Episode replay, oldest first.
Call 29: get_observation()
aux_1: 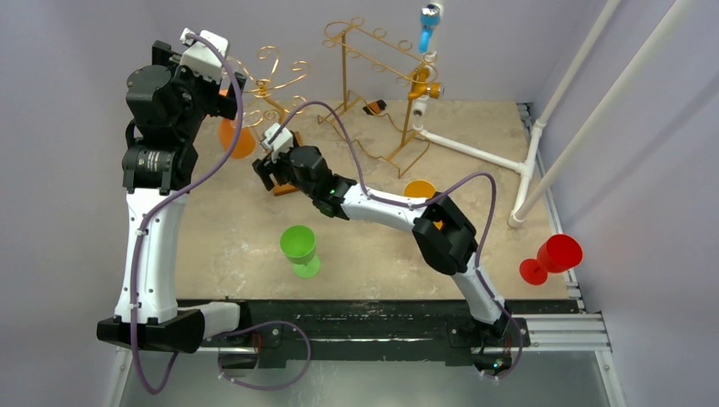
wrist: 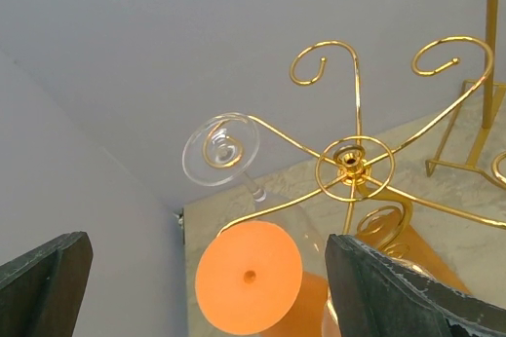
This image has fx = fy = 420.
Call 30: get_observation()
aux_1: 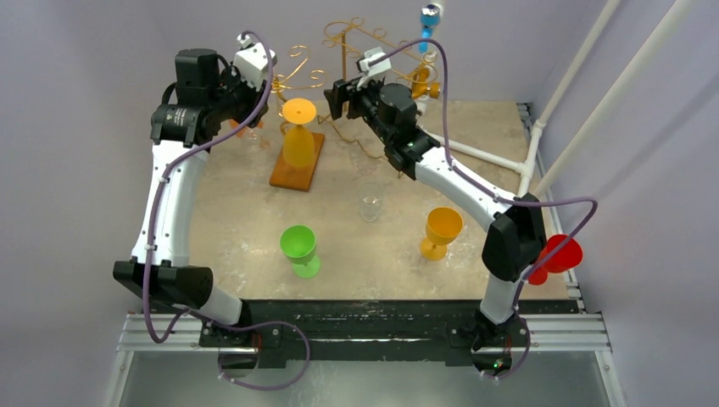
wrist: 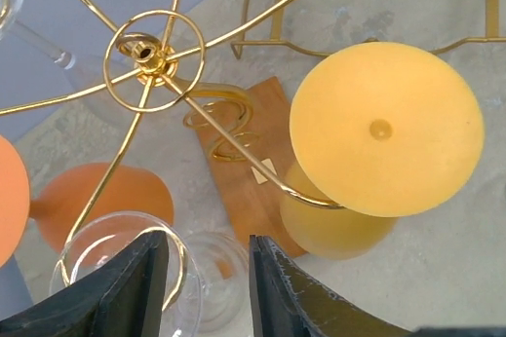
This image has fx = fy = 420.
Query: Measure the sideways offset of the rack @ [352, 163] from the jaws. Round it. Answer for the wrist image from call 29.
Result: 10 cm to the right, more or less.
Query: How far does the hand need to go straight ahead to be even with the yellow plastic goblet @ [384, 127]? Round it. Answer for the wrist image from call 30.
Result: Around 5 cm forward.
